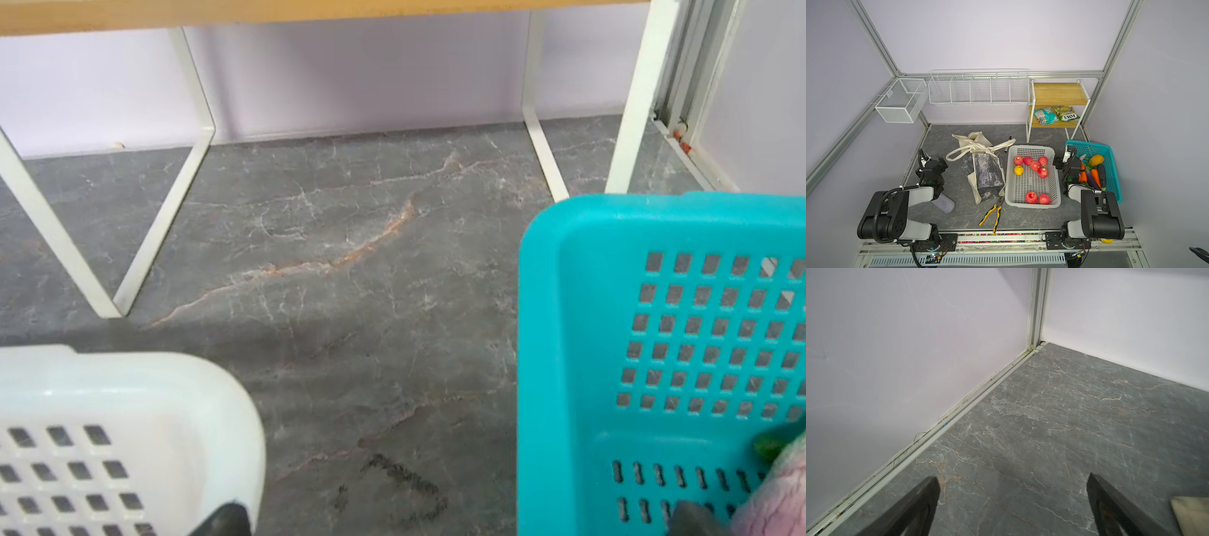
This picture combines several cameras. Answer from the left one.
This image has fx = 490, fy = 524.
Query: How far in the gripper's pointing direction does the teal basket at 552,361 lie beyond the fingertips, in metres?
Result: 0.046 m
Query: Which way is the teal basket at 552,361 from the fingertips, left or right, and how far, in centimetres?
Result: right by 2.8 cm
